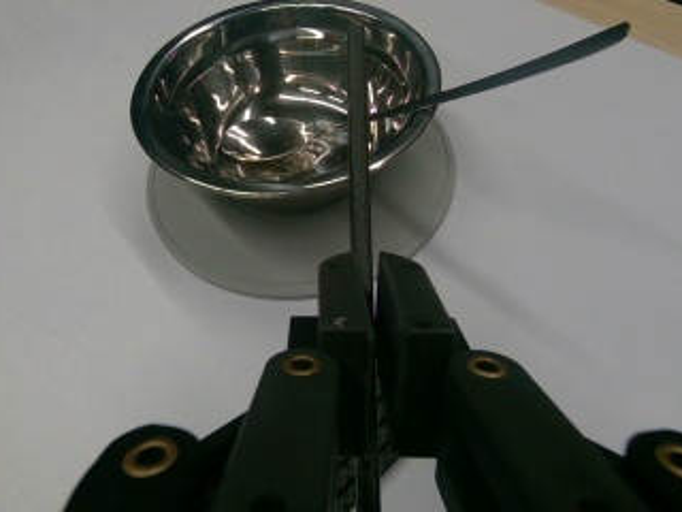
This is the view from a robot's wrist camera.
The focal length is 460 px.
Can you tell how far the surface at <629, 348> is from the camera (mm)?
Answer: 189mm.
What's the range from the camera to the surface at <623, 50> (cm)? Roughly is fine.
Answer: 29cm.
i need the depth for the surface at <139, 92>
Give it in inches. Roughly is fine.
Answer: 8in.
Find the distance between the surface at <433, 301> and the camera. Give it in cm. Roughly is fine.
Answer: 8cm.
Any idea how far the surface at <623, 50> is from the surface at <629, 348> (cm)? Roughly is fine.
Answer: 21cm.
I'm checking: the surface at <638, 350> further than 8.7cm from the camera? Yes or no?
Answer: Yes.
